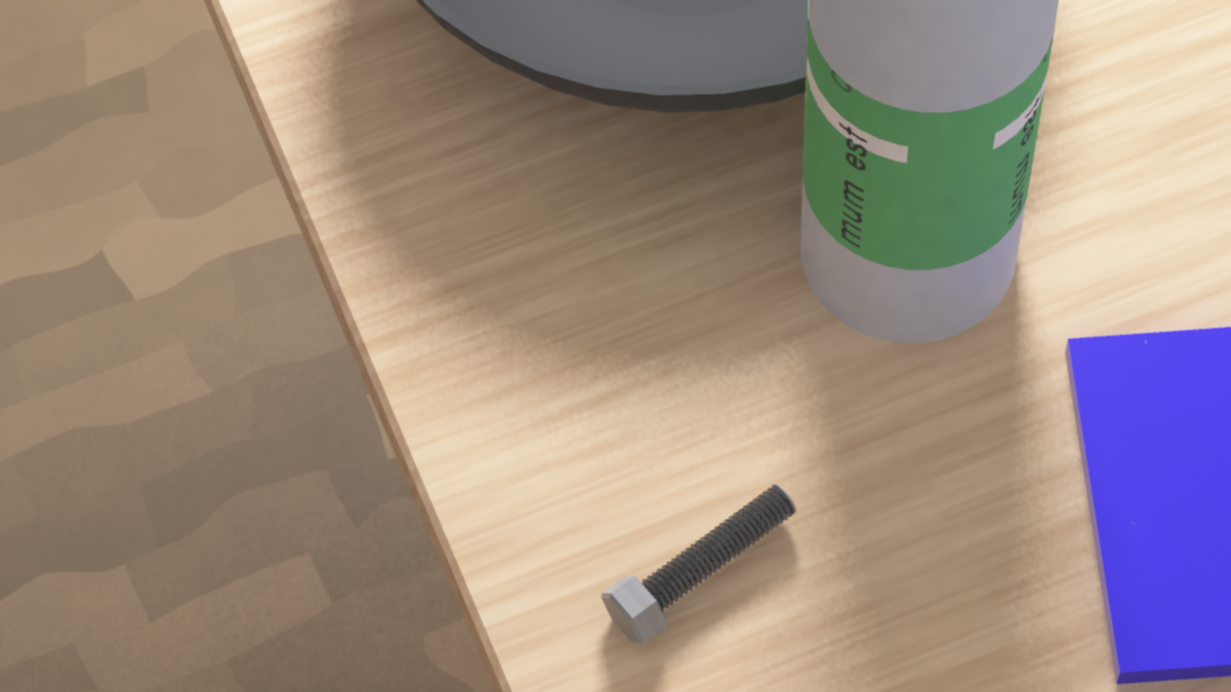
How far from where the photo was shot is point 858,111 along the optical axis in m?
0.710

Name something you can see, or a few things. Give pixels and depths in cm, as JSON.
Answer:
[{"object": "bolt", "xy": [692, 565], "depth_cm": 75.8}]

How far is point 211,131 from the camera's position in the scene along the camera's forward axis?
192.0 cm

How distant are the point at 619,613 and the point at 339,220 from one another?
0.493 feet

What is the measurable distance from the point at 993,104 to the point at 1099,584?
0.140 metres

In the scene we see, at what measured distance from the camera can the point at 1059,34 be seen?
84.7cm

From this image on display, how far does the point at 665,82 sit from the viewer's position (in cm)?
82.8

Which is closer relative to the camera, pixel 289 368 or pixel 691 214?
pixel 691 214

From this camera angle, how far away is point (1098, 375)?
2.574ft

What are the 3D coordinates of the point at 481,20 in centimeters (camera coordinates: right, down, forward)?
(-3.8, -9.2, 83.2)

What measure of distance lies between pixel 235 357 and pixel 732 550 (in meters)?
1.111

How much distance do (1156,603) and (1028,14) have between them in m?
0.166

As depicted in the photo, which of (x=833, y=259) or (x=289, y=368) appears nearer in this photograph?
(x=833, y=259)

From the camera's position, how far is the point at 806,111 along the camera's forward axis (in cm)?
74.8

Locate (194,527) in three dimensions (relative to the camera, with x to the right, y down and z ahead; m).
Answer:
(-0.256, 0.110, 1.783)

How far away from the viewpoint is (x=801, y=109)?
0.838 metres

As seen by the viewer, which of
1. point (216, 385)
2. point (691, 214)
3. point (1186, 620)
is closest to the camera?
point (1186, 620)

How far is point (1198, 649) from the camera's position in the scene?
2.447 feet
